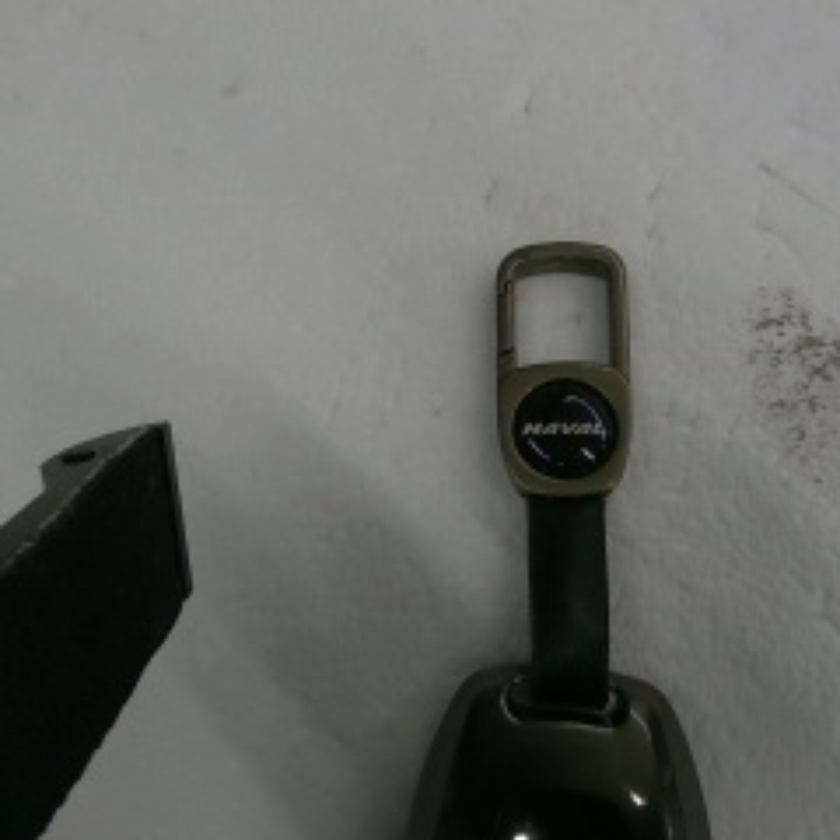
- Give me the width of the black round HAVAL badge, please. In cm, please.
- It's about 1.5 centimetres across.
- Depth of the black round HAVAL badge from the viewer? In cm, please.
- I'd say 11.5 centimetres.
